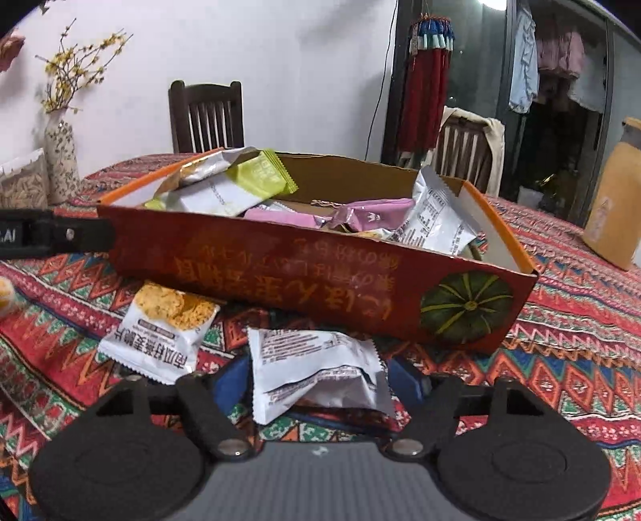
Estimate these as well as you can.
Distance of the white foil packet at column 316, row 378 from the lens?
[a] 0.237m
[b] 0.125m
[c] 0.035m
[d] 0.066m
[b]
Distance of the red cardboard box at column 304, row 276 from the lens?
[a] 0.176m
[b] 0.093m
[a]
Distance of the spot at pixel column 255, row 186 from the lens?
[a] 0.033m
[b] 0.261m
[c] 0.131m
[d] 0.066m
[b]
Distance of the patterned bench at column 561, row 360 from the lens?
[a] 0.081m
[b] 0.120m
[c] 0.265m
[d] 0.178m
[d]
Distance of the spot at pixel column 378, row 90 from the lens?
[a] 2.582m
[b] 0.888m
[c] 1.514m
[c]
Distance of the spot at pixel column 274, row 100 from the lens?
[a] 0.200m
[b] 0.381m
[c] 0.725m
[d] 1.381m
[d]
